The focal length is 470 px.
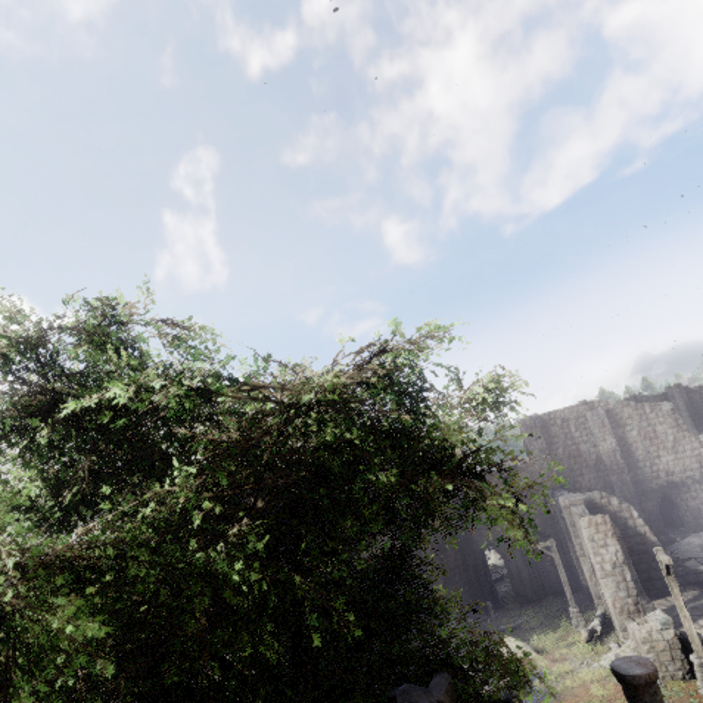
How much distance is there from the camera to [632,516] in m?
27.9

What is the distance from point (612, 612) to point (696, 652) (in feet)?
22.2

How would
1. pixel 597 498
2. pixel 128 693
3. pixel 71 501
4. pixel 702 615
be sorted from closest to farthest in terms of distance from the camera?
1. pixel 128 693
2. pixel 71 501
3. pixel 702 615
4. pixel 597 498

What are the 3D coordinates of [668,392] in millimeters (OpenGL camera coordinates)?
(30264, -4105, -45632)

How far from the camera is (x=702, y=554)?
28.2 meters

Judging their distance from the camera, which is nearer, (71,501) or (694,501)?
(71,501)

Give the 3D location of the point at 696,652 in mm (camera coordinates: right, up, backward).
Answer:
(11917, -10457, -16507)

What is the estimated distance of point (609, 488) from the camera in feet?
122

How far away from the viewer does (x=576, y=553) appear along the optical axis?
29038mm

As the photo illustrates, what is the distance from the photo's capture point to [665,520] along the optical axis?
43549 millimetres

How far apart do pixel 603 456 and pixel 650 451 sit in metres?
3.44

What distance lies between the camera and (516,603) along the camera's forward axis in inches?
1382

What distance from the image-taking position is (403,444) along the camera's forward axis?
23.0ft

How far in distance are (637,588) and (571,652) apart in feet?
14.4

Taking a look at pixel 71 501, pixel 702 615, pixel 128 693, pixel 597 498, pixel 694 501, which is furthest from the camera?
pixel 694 501

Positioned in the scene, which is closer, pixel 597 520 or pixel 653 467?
pixel 597 520

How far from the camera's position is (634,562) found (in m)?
27.4

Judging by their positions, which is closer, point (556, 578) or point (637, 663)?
point (637, 663)

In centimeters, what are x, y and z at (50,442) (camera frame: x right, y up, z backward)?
(-421, -130, -652)

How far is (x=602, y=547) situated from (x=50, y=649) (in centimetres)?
2542

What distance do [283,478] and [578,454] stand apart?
38.6 metres

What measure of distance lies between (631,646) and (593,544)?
428 cm

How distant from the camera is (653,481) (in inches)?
1437
